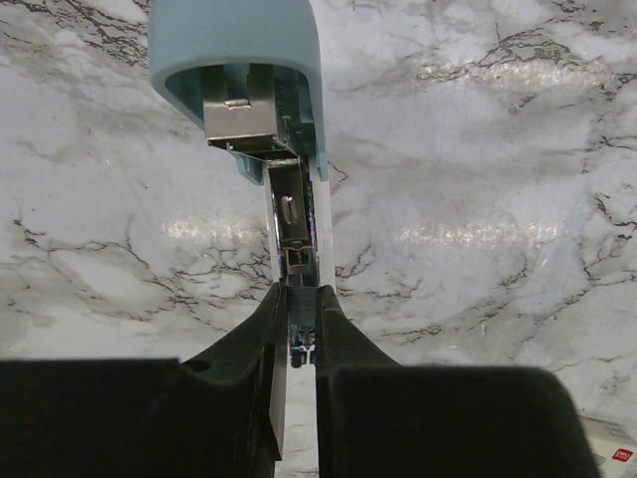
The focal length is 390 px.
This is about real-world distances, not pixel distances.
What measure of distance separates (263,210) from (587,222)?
154 millimetres

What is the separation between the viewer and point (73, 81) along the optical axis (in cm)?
16.3

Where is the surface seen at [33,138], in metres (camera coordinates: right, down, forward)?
(-0.128, -0.047, 0.172)

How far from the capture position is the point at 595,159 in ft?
0.570

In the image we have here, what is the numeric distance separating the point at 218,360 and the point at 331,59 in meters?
0.132

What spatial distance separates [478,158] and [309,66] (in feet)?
0.434

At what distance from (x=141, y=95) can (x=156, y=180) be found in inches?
1.45

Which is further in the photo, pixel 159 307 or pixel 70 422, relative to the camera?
pixel 159 307

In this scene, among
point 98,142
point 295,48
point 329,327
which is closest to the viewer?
point 295,48

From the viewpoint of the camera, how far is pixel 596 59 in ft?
0.524

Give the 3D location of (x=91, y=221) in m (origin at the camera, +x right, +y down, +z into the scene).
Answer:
(-0.110, -0.011, 0.185)

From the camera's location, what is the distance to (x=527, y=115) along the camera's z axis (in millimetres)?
167

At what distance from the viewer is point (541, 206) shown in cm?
18.1

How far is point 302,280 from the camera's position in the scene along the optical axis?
15.5 cm

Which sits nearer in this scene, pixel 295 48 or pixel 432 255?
pixel 295 48

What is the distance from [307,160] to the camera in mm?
134

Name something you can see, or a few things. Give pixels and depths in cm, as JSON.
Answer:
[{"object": "rounded pale-blue hood", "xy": [234, 39], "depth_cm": 5.9}, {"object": "thin chrome rail", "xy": [291, 214], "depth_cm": 14.1}]

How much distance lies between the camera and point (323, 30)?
0.156m
